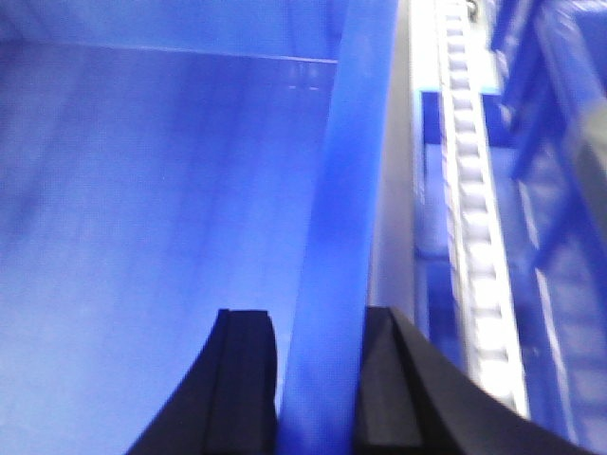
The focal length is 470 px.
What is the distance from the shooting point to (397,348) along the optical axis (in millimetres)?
97

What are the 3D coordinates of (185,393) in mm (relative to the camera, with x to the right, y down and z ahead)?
(-20, 31, 81)

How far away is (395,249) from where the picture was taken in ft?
1.120

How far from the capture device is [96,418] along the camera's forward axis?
0.242 meters

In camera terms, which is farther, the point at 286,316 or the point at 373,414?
the point at 286,316

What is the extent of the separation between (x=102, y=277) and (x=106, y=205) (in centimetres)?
4.9

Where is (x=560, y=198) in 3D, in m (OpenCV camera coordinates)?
(0.179, -0.010, 0.330)

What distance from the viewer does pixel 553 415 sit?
32.9 cm

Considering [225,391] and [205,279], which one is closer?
[225,391]

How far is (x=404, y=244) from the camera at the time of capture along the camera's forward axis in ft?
1.151

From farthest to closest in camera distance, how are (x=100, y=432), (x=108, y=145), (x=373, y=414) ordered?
1. (x=108, y=145)
2. (x=100, y=432)
3. (x=373, y=414)

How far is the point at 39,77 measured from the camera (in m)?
0.352

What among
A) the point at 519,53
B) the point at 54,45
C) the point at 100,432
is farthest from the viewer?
the point at 519,53

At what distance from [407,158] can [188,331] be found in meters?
0.219

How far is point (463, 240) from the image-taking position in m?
0.400

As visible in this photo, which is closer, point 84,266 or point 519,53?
point 84,266

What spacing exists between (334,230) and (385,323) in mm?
26

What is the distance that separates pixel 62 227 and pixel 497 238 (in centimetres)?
33.6

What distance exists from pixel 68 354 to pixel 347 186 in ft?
0.693

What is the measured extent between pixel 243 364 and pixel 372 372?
0.025m

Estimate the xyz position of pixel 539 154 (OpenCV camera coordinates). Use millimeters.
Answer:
(200, -49, 400)

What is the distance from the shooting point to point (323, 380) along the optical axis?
86mm

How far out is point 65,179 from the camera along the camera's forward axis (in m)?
0.313
